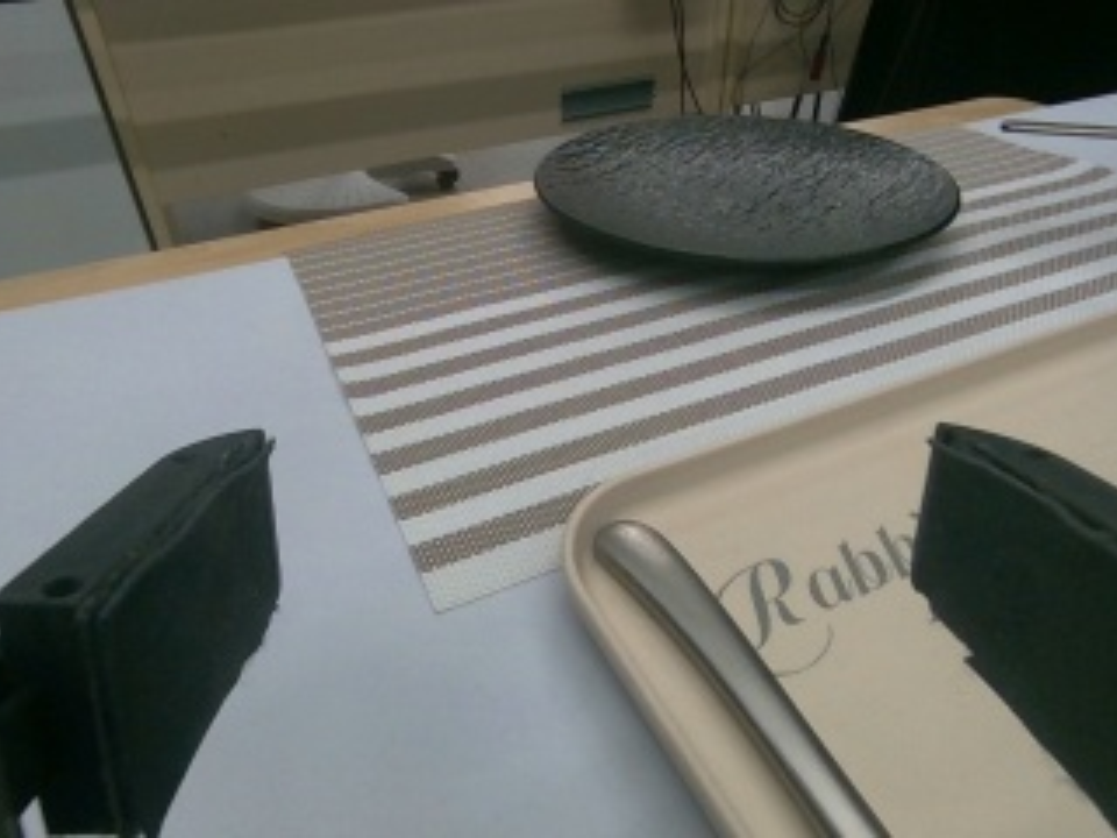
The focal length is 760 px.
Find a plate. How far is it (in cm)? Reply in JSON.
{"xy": [780, 193], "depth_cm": 40.1}
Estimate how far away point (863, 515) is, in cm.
21.6
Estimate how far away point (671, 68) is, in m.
1.530
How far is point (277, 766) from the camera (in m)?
0.164
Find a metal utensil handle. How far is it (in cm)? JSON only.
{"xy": [637, 553], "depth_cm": 19.9}
